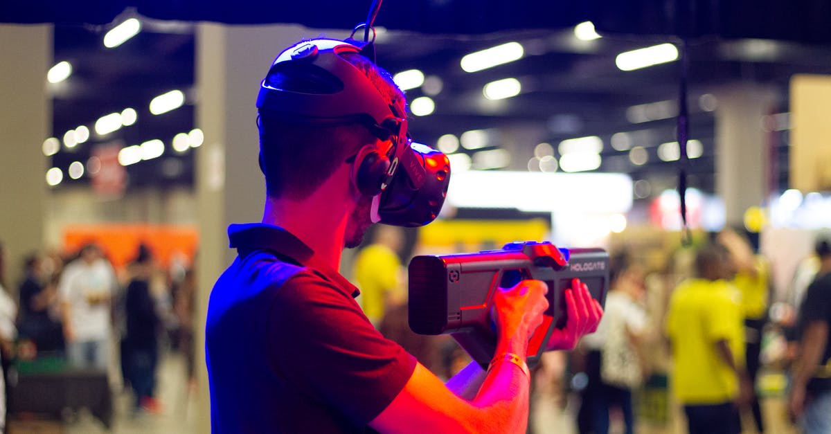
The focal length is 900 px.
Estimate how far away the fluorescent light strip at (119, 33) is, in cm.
651.2
